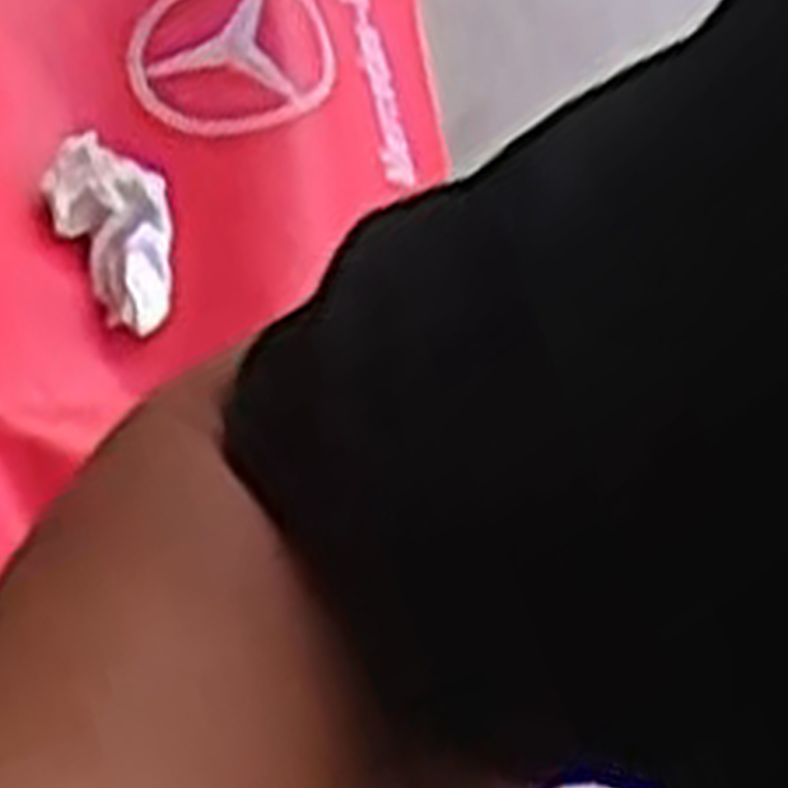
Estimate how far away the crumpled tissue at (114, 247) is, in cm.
88.4
